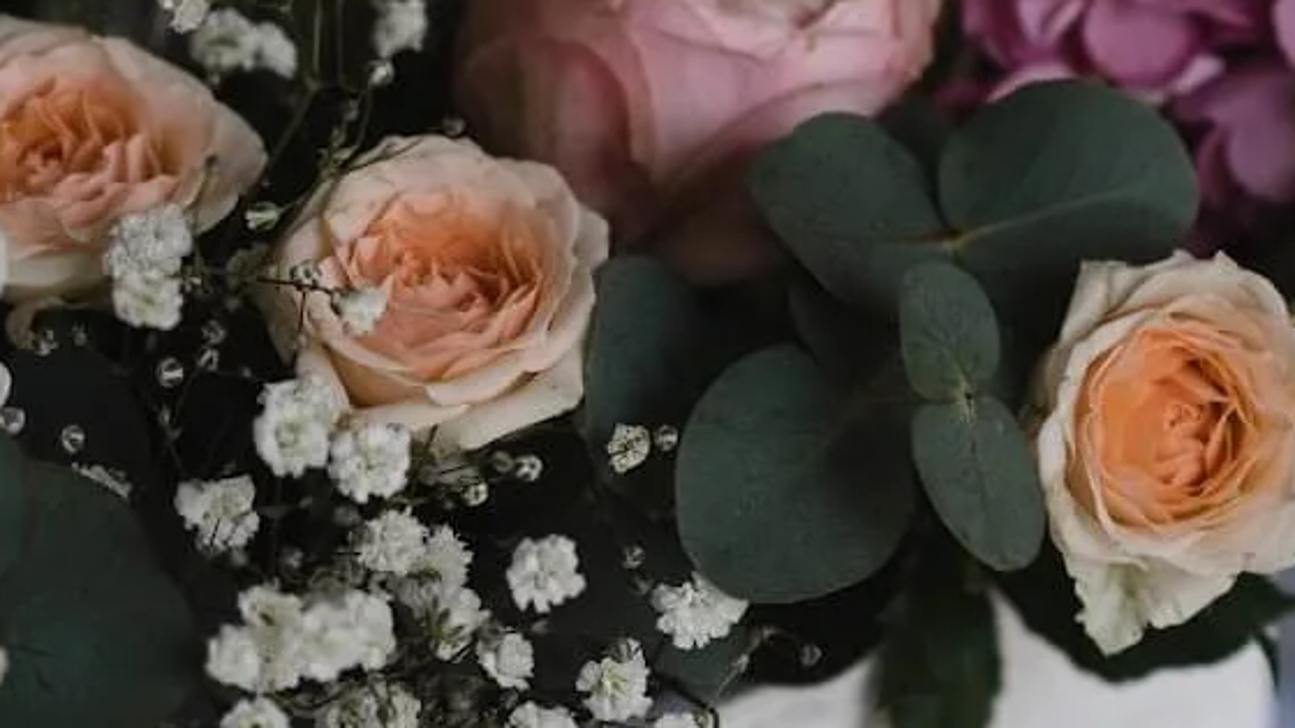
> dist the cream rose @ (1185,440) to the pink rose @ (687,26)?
102 millimetres.
